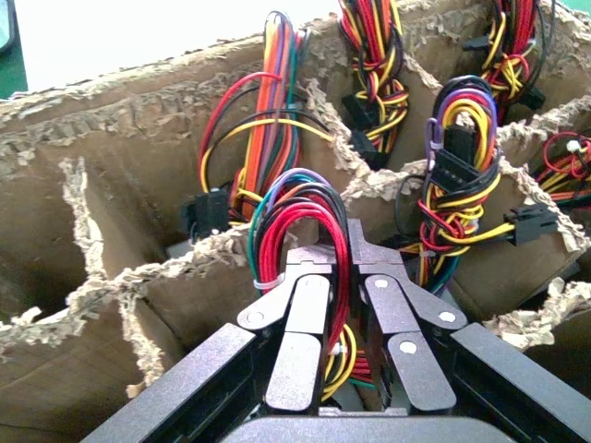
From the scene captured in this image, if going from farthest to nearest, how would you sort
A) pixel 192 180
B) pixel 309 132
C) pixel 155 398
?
pixel 192 180 → pixel 309 132 → pixel 155 398

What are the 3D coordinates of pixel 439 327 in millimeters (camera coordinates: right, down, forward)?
(34, 25, 93)

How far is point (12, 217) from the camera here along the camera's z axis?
0.228 metres

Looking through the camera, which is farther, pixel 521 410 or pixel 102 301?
pixel 102 301

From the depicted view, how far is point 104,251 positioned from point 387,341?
0.151 metres

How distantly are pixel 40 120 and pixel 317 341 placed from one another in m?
0.186

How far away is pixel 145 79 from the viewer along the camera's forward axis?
210 millimetres

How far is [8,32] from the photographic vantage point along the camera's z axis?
184.5 centimetres

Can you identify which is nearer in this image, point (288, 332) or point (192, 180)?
point (288, 332)

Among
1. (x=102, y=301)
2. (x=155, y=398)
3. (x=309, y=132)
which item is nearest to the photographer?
(x=155, y=398)

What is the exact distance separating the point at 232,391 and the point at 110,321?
108 mm

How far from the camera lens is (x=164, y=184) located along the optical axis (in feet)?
0.846

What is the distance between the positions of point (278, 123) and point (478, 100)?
9.2 cm

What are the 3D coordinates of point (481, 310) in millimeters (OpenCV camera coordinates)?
(110, 53, 232)

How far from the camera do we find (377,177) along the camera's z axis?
198mm

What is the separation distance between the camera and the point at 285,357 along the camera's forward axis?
0.086 m

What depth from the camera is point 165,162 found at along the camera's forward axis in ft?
0.808

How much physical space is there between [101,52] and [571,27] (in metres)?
0.681

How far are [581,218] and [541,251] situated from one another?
56 millimetres

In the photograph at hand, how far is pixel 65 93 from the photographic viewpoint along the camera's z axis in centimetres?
19.8

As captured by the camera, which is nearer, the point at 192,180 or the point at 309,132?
the point at 309,132

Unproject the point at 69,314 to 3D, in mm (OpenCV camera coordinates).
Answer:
(-90, 37, 163)

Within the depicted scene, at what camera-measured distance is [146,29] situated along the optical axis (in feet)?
2.306
